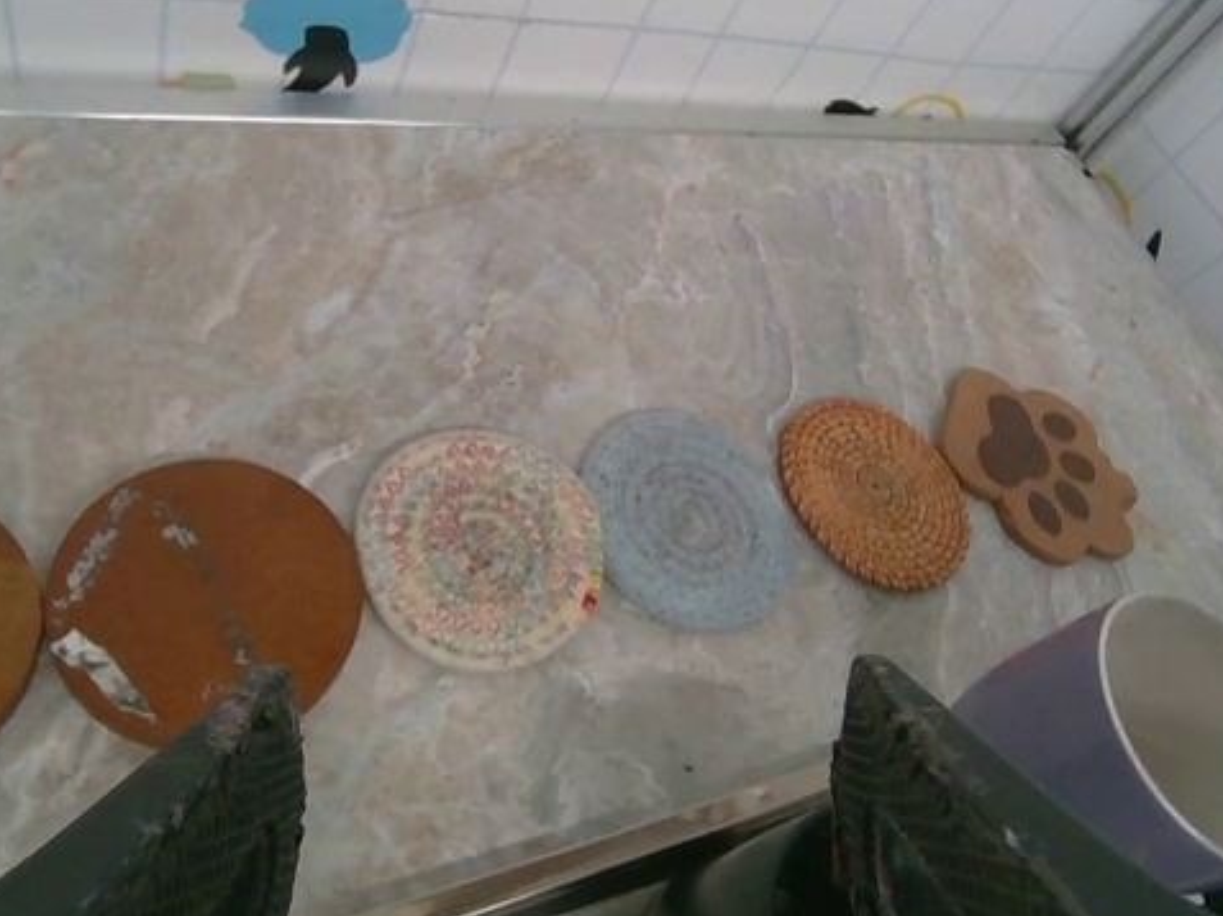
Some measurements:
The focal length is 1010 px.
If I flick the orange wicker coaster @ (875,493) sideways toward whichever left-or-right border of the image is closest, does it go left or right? Right
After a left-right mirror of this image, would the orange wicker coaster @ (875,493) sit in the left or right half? Left
